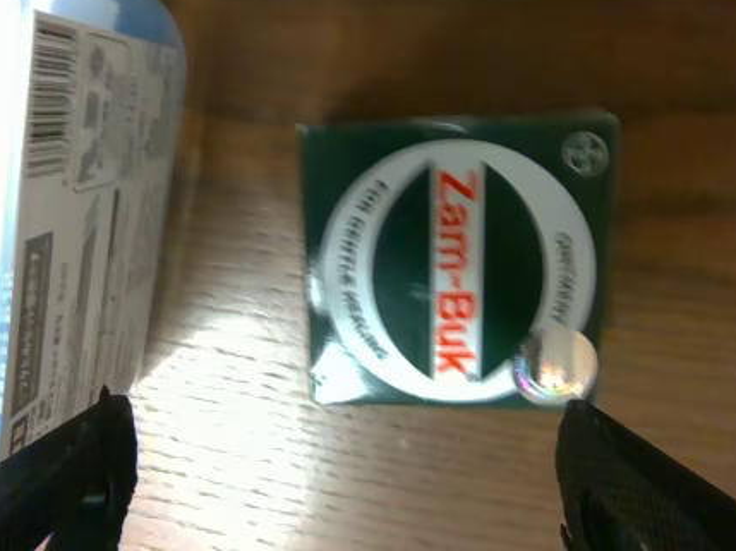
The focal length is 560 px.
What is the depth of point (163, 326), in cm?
15.3
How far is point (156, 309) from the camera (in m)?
0.153
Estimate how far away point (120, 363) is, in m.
0.140
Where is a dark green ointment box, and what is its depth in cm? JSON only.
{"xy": [458, 205], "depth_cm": 11.3}
